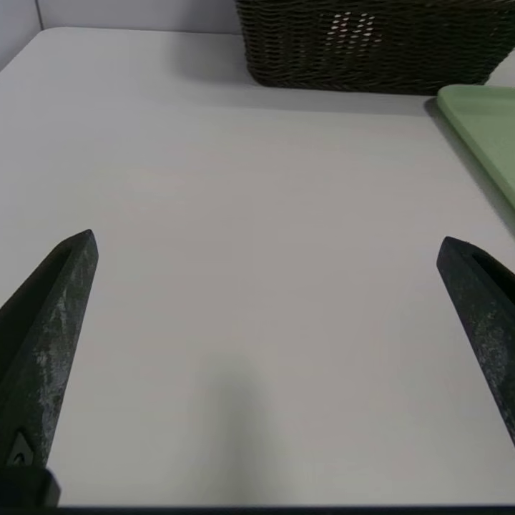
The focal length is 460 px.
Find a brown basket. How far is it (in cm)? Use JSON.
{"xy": [347, 45], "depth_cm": 41.3}
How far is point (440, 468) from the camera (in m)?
0.183
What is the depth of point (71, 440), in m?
0.185
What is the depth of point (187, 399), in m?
0.201
